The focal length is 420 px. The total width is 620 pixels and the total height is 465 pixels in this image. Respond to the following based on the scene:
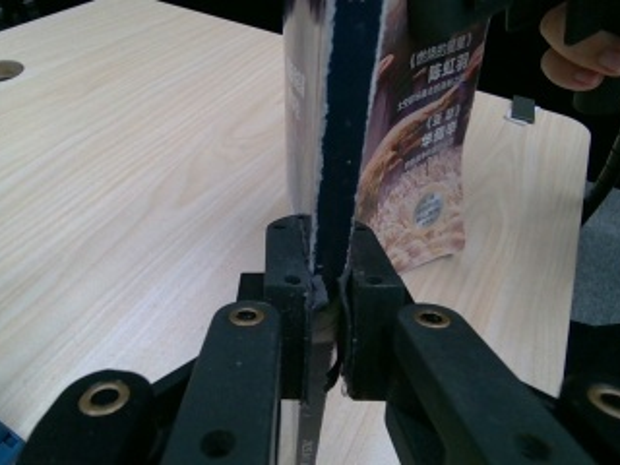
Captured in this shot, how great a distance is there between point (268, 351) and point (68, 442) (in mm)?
29

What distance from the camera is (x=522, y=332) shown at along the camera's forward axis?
0.790 ft

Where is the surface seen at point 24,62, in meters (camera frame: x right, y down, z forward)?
(-0.292, -0.174, 0.408)

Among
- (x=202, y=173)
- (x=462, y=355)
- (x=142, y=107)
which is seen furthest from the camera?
(x=142, y=107)

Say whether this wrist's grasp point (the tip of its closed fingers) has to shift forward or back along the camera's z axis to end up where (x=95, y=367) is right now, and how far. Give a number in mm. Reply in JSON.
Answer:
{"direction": "forward", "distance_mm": 84}

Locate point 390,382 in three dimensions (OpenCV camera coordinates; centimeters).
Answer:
(1.5, 2.9, 8.2)

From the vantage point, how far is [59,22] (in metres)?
0.485

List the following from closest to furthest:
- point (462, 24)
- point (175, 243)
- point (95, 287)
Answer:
1. point (462, 24)
2. point (95, 287)
3. point (175, 243)

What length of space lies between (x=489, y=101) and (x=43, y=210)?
405 millimetres

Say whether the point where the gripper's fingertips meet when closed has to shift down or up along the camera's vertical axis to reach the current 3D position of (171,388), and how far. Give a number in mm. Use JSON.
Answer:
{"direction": "down", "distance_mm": 17}

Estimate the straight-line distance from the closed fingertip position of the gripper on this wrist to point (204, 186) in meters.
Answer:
0.205

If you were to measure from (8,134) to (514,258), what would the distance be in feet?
1.278

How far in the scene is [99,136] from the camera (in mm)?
330

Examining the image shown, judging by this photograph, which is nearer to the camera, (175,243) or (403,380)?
(403,380)

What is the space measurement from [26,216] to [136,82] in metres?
0.191

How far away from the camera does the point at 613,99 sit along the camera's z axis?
0.765 feet

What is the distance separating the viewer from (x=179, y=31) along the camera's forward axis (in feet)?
1.595

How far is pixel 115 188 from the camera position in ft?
0.944

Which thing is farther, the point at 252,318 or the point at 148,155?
the point at 148,155

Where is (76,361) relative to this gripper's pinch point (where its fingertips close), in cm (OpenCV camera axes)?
(-11.7, 5.6, 8.5)

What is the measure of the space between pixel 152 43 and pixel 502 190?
0.394 m

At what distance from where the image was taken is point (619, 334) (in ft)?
1.054

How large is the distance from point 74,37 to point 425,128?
1.437 ft

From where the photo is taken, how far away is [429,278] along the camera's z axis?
0.261 metres

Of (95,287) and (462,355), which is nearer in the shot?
(462,355)

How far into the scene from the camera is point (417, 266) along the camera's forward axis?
0.264 m

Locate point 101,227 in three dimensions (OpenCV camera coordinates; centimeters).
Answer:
(-13.4, -0.3, 26.1)
